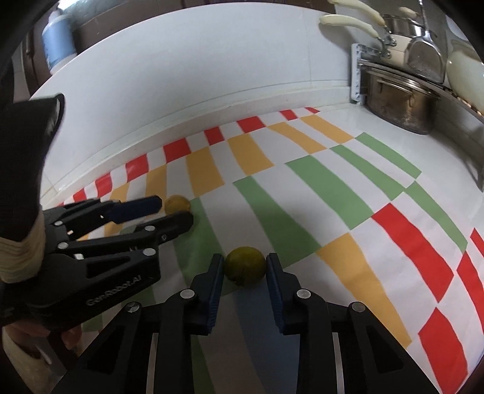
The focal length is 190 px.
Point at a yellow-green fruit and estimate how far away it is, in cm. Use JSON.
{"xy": [244, 265], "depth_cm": 11.1}
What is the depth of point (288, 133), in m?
0.271
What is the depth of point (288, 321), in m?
0.063
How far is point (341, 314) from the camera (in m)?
0.064
